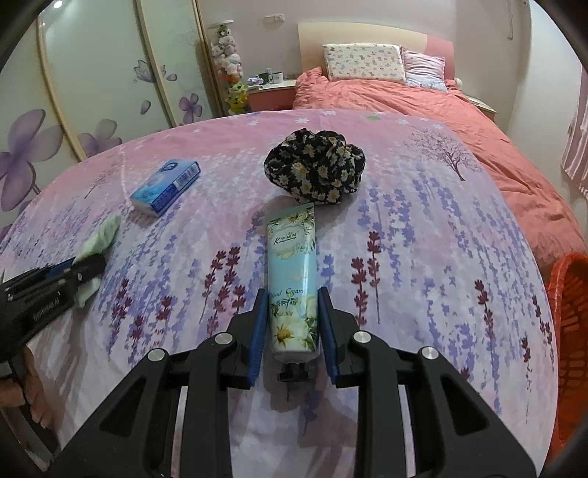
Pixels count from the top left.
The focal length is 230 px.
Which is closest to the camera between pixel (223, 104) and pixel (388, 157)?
pixel (388, 157)
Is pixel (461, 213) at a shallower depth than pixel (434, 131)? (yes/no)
yes
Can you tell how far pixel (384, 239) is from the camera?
153 millimeters
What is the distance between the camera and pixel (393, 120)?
292 millimeters
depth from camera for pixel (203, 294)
140 millimeters
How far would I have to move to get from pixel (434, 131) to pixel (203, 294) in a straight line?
364 millimeters
